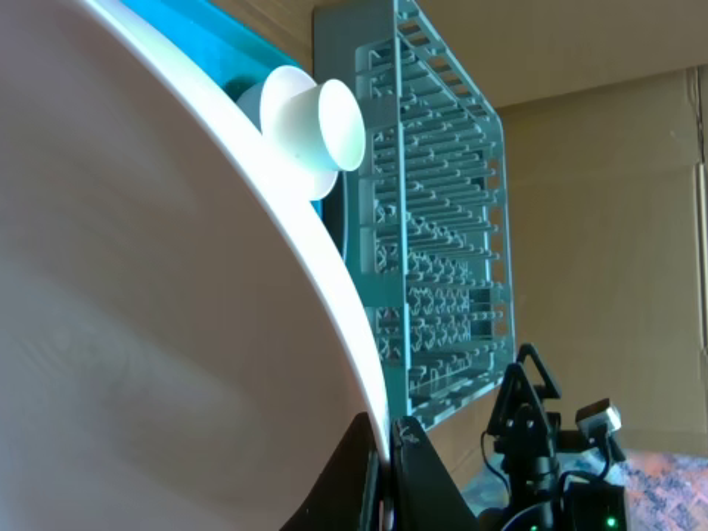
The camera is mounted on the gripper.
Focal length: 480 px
Range to point [620, 133]? (in cm)
102.0

Estimate the distance from the camera to point [291, 143]. (in cm)
40.0

distance camera point [511, 325]
(in cm)
89.0

